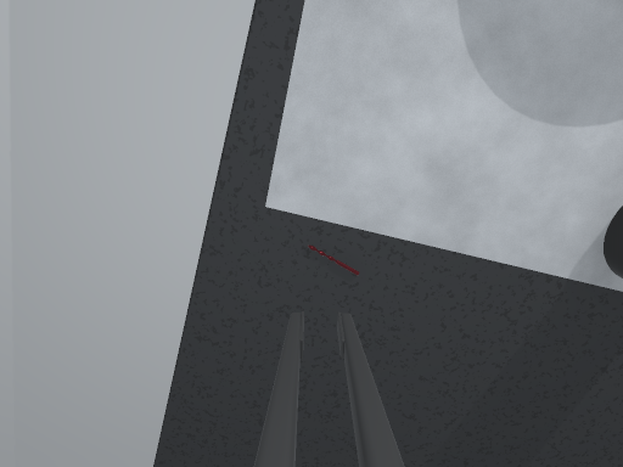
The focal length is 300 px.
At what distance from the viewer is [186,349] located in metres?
0.293

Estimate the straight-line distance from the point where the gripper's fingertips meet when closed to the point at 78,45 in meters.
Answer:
1.005

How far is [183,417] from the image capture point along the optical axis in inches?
12.72

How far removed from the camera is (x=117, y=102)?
0.819 metres

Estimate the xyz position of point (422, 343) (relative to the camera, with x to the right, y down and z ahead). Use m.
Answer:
(0.103, 0.102, 0.282)

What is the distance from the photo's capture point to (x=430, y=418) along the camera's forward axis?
312 mm

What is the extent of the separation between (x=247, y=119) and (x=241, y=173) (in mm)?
39

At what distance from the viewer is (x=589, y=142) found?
8.62 inches

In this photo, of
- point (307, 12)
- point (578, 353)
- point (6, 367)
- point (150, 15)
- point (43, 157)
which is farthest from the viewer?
point (6, 367)

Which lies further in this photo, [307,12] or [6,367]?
[6,367]

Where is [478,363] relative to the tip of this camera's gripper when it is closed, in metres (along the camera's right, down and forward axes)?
(0.153, 0.074, 0.117)

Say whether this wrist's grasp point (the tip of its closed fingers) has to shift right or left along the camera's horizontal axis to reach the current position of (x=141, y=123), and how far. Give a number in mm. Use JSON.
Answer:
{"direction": "left", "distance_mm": 472}

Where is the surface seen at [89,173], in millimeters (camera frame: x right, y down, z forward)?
(-648, -176, 886)

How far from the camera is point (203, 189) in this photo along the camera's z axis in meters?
0.891

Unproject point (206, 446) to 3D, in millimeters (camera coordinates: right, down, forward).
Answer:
(-117, 237, 337)

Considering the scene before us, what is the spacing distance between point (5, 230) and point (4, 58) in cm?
50.2

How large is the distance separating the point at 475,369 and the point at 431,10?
299 mm

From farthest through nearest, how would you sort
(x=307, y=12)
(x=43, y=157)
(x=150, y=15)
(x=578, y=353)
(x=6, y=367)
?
(x=6, y=367) > (x=43, y=157) > (x=150, y=15) > (x=578, y=353) > (x=307, y=12)

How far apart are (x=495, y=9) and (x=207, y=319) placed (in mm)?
321

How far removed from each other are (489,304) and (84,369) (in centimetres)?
139.9

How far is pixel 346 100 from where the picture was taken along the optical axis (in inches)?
8.46

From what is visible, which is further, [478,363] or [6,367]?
[6,367]

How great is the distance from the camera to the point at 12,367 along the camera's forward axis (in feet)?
3.750

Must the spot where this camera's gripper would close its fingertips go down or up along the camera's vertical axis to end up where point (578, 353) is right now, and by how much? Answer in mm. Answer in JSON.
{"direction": "down", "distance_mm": 62}

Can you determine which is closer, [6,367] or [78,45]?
[78,45]

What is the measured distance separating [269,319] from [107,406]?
52.59 inches

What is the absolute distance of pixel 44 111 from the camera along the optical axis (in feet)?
2.732
